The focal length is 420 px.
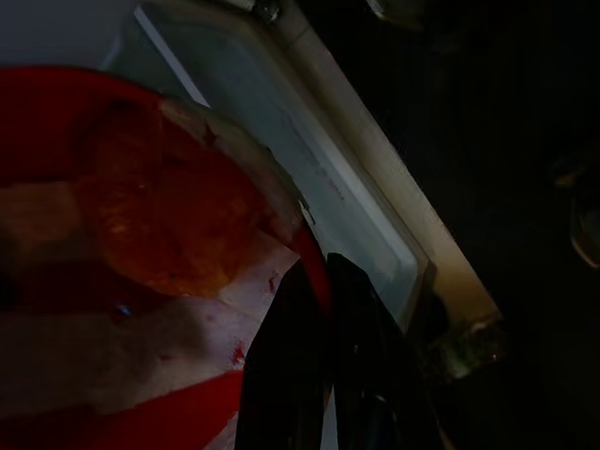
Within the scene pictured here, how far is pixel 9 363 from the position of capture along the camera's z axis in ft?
0.42

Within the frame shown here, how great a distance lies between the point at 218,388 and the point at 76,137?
9.1 cm

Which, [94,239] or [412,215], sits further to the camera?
[412,215]

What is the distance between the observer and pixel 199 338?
5.75 inches

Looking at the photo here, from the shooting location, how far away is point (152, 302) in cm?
14.9

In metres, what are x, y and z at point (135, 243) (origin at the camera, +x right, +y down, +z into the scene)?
(-0.050, 0.006, 0.124)

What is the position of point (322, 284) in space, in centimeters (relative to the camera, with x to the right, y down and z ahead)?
(0.4, 1.2, 8.2)

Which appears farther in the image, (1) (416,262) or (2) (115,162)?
(1) (416,262)

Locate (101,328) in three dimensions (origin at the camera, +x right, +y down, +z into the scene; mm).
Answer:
(-70, 36, 145)

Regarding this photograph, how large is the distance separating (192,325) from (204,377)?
0.02 metres

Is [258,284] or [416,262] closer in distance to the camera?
[258,284]

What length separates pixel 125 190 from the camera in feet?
0.40

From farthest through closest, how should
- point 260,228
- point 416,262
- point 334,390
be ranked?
1. point 416,262
2. point 260,228
3. point 334,390

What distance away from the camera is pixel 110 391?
14.0cm

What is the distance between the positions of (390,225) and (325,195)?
5.08 inches

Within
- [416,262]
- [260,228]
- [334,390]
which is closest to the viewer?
[334,390]

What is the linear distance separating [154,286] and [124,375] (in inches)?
1.54

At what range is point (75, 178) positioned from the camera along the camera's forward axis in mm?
124

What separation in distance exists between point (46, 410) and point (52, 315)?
30 millimetres

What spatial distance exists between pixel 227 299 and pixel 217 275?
14mm

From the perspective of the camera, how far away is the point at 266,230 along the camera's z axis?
0.379 ft

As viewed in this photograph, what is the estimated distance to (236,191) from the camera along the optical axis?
0.11 meters

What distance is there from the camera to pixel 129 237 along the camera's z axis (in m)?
0.12
